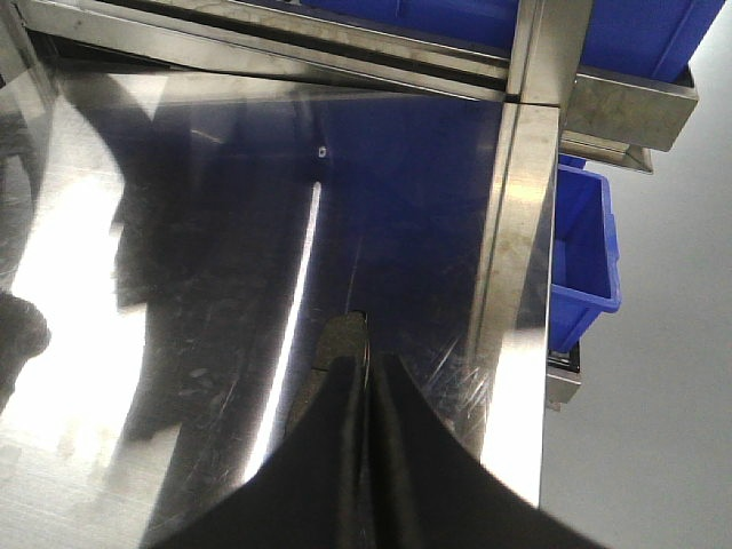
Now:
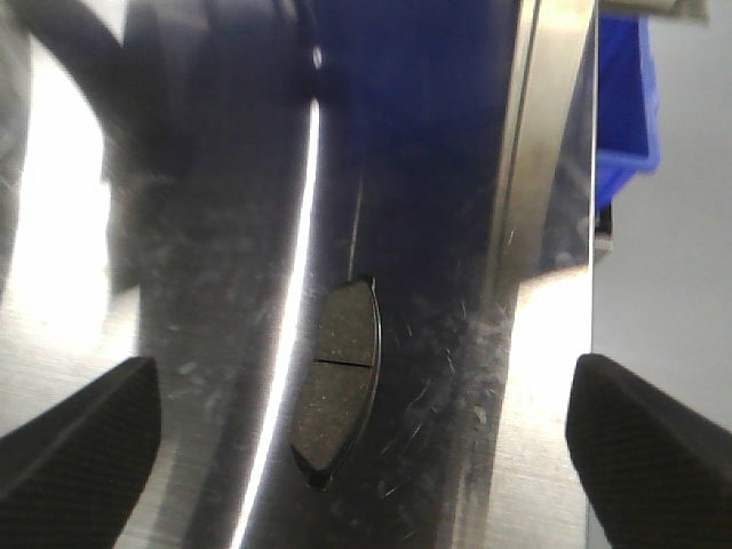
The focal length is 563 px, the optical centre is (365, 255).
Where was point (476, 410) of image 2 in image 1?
[446, 420]
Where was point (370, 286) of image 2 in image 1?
[363, 317]
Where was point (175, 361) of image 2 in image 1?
[188, 367]
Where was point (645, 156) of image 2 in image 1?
[608, 298]
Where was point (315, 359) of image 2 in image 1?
[311, 369]
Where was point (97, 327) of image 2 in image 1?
[122, 336]
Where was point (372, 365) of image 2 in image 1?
[361, 375]
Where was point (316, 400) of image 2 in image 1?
[310, 399]
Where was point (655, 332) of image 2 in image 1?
[624, 475]
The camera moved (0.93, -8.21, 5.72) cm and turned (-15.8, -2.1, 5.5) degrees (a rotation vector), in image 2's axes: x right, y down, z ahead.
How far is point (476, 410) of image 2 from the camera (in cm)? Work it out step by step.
In image 1: (446, 420)
Lens distortion: small
Corrected for the turn = (446, 420) rotated by (15.8, 2.1, -5.5) degrees = (471, 252)
Disparity in y = 252 - 410 = -158 px
Pixels from centre = 252 - 255 = -3 px
Depth = (focal length · move down - pixels from centre · move ahead) / disparity = (563 · (-8.21) - (-3) · 5.72) / (-158) = (-4622.23 - (-17.16)) / (-158) = -4605.07 / (-158) = 29.1 cm
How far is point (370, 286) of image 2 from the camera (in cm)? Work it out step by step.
In image 1: (363, 317)
Lens distortion: small
Corrected for the turn = (363, 317) rotated by (15.8, 2.1, -5.5) degrees = (382, 160)
Disparity in y = 160 - 286 = -126 px
Pixels from centre = 160 - 255 = -95 px
Depth = (focal length · move down - pixels from centre · move ahead) / disparity = (563 · (-8.21) - (-95) · 5.72) / (-126) = (-4622.23 - (-543.4)) / (-126) = -4078.83 / (-126) = 32.4 cm
